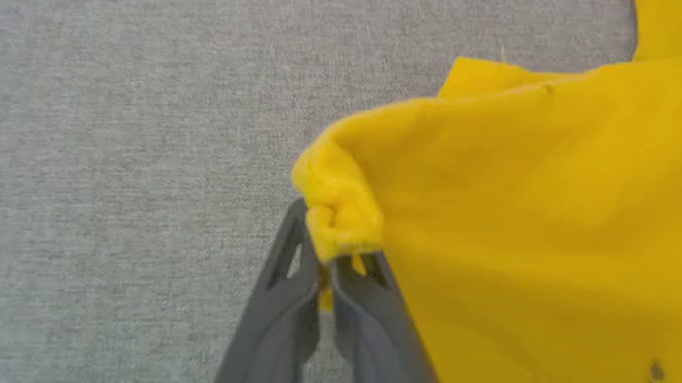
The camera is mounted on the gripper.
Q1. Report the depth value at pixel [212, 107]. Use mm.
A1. 153 mm.

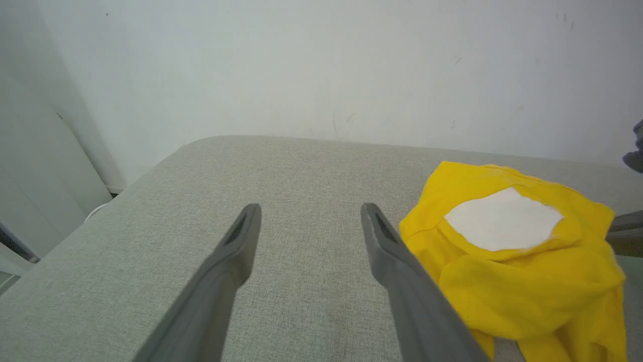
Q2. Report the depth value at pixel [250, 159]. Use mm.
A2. 389 mm.

